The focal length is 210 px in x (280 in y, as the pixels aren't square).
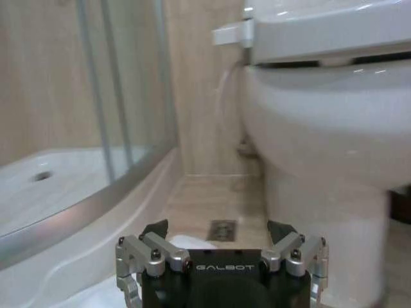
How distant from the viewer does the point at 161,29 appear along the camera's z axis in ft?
3.285

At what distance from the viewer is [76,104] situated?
117.5 centimetres

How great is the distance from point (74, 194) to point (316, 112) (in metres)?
0.931

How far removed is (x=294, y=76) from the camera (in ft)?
1.159

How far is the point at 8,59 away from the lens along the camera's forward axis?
113.6cm

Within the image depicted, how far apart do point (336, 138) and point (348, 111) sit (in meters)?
0.035

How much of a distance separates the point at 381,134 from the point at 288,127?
0.133m

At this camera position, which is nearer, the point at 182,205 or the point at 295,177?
the point at 295,177

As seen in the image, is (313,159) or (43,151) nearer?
(313,159)

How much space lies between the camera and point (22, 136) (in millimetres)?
1190

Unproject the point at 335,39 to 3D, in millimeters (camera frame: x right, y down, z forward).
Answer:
(172, -118, 285)

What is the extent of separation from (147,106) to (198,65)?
31.0cm

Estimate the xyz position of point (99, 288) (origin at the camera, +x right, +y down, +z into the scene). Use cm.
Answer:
(-31.7, 28.8, 59.7)

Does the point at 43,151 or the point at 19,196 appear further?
the point at 43,151

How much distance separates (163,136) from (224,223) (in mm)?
498

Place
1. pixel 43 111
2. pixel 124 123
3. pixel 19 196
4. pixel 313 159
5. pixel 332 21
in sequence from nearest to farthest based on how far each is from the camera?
pixel 332 21, pixel 313 159, pixel 124 123, pixel 19 196, pixel 43 111

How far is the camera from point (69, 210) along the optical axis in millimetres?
566

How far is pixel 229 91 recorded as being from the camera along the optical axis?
101.3 cm

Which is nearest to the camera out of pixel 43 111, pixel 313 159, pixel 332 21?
pixel 332 21

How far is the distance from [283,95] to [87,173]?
40.10 inches

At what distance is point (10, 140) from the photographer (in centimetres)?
113.4

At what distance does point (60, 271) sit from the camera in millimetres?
557

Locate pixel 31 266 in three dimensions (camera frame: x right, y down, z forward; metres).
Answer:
(-0.453, 0.213, 0.530)
